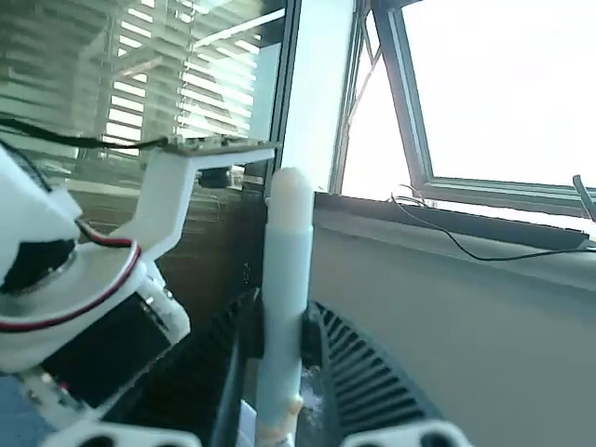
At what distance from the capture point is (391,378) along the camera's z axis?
0.294ft

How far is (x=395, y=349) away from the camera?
588 mm

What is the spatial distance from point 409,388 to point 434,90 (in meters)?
1.050

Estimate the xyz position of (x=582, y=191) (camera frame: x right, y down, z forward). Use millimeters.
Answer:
(521, -62, 803)

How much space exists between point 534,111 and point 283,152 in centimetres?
52.3

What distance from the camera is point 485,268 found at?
19.43 inches

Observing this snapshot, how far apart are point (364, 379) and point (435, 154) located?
1.048 meters

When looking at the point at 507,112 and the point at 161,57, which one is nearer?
the point at 161,57

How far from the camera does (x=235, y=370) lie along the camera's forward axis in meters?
0.094

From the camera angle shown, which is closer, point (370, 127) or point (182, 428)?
point (182, 428)

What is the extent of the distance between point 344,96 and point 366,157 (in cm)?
15.5

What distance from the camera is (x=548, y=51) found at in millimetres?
826

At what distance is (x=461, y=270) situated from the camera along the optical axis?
20.37 inches

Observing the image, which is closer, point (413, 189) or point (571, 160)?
point (571, 160)

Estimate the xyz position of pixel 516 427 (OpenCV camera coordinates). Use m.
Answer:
(0.227, 0.223, 0.461)

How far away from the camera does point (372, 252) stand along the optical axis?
0.625 m

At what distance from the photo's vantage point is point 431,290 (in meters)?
0.548

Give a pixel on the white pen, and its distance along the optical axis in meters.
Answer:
(284, 270), 0.107 meters
